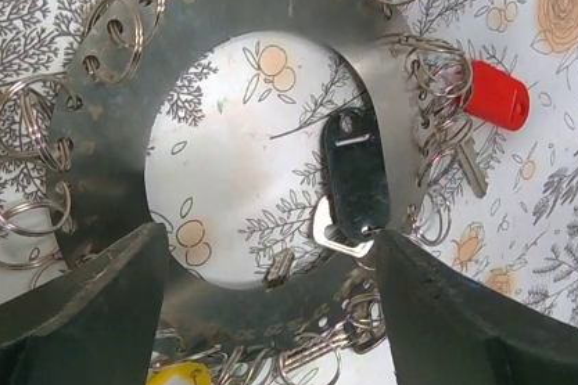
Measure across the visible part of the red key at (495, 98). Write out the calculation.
Real size ≈ 2.1 cm
Endpoints: (486, 121), (506, 74)
Size in the image = √((506 − 486)² + (121 − 74)²) = 51 px
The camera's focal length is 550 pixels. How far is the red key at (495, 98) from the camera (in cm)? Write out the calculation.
Distance = focal length × real size / size in the image = 550 × 2.1 / 51 = 22.6 cm
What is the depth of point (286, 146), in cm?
18.4
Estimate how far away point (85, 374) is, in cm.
8.9
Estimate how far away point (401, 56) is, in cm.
19.8
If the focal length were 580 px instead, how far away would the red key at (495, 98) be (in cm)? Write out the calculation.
Distance = focal length × real size / size in the image = 580 × 2.1 / 51 = 23.9 cm
